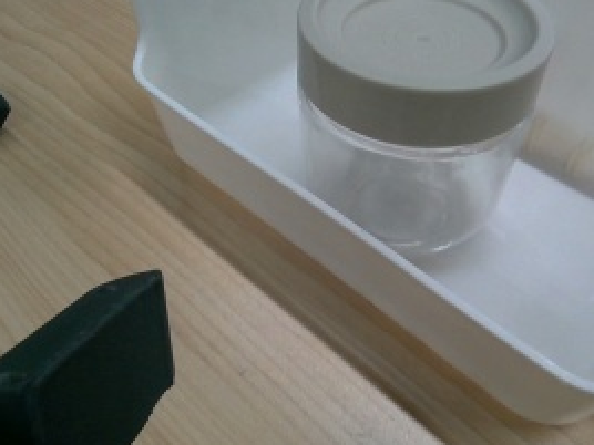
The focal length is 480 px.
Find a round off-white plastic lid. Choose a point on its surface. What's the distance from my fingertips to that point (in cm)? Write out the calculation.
Where the fingertips would meet: at (391, 288), depth ≈ 11.2 cm
Round off-white plastic lid: at (428, 78), depth ≈ 12.8 cm
Ahead = object depth - fingertip depth = 12.8 - 11.2 = 1.6 cm
Right of the fingertips ≈ 1.1 cm
Down from the fingertips ≈ -5.5 cm
Total distance = sqrt(ahead^2 + right^2 + down^2) = sqrt(1.6^2 + 1.1^2 + (-5.5)^2) = 5.8 cm
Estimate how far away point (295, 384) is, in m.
0.173
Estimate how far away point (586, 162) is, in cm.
22.7
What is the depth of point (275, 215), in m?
0.189
